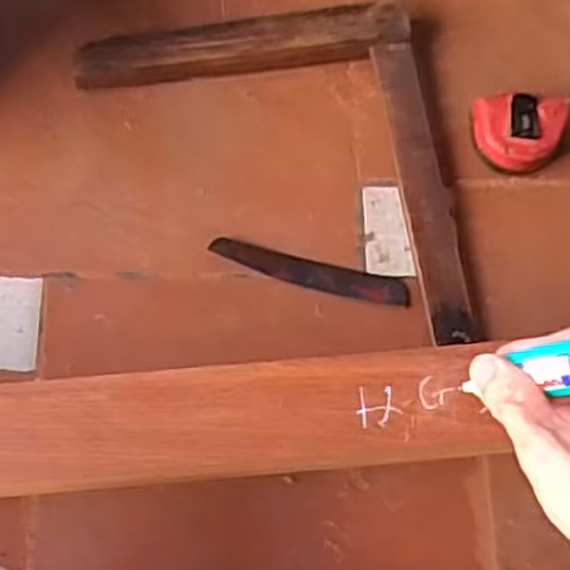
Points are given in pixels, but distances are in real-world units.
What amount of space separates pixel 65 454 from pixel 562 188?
423mm

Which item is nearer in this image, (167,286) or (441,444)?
(441,444)

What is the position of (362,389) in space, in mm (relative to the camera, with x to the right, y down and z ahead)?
(41, 58, 432)

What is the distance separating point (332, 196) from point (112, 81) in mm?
186

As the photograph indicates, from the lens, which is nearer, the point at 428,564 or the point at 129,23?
the point at 428,564

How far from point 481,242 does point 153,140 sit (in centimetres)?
25.3

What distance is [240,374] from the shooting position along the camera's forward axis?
1.390 ft

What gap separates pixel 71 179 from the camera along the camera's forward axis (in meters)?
0.58

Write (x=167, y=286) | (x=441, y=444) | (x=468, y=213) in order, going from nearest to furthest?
(x=441, y=444), (x=167, y=286), (x=468, y=213)

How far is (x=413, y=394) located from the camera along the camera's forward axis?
43.5cm

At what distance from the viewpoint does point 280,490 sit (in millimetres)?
504

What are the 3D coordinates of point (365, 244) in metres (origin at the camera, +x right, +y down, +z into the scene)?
(0.057, -0.028, 0.587)

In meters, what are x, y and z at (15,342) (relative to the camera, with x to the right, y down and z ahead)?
(-0.190, 0.039, 0.526)

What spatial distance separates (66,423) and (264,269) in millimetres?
214

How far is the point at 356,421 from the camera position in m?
0.42

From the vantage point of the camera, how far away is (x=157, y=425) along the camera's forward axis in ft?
1.34

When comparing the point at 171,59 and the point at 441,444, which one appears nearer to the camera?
the point at 441,444

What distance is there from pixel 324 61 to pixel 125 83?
156 millimetres

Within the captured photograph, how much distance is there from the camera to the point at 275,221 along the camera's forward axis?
586mm

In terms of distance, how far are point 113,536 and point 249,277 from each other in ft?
0.68

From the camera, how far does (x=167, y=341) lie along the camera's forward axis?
0.54 meters

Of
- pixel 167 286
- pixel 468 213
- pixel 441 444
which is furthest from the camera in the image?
pixel 468 213

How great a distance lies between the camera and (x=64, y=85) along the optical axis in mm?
615
